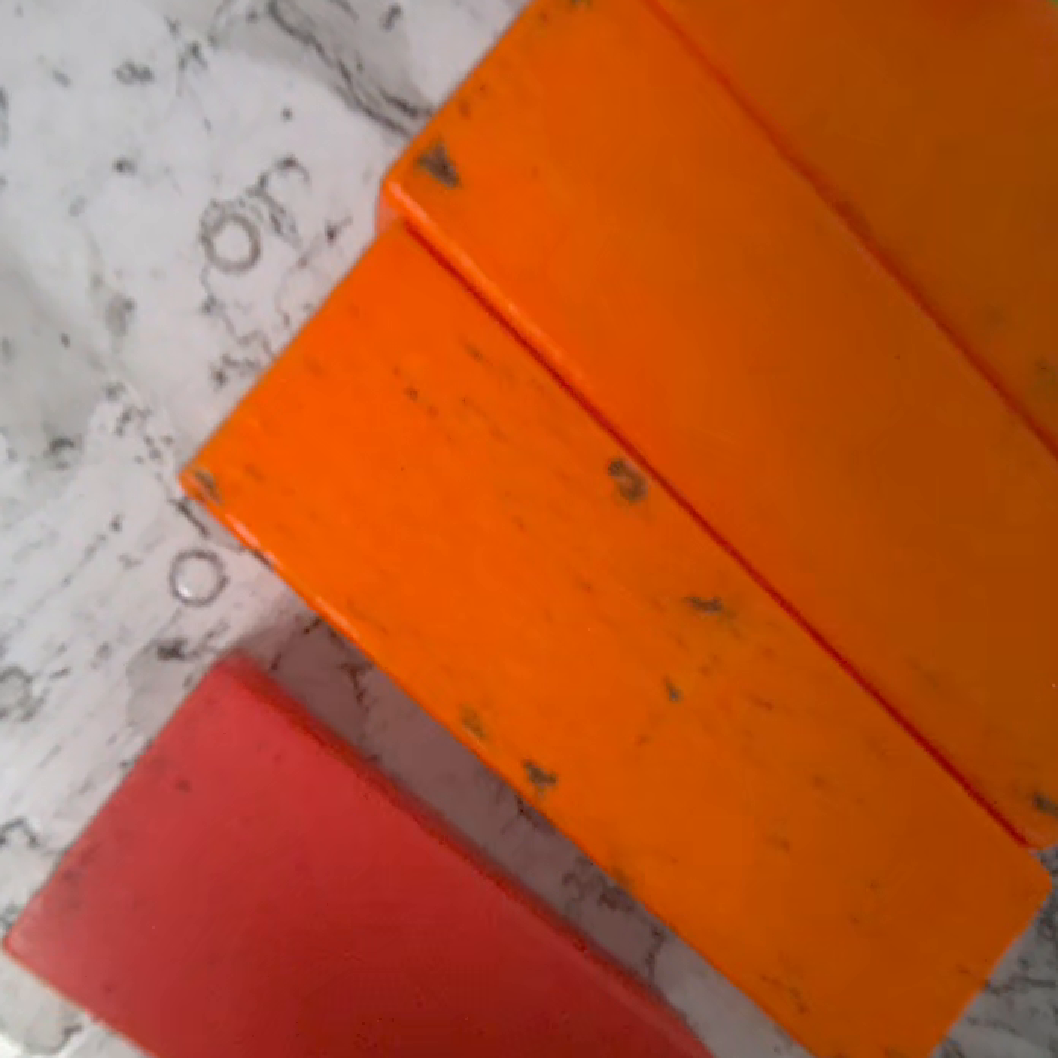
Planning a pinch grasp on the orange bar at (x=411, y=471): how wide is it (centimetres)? 2.8 centimetres
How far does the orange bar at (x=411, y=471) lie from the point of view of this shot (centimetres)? 9.0 centimetres
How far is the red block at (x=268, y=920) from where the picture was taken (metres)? 0.088 metres
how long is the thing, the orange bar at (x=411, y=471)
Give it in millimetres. 87 millimetres
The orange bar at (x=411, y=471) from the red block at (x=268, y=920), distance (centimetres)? 3.8 centimetres
